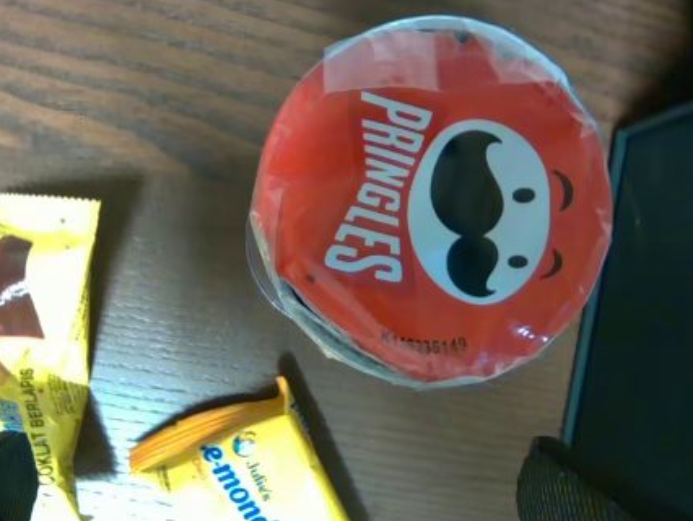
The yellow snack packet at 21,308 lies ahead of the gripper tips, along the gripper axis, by 72mm.
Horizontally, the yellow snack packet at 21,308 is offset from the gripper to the left.
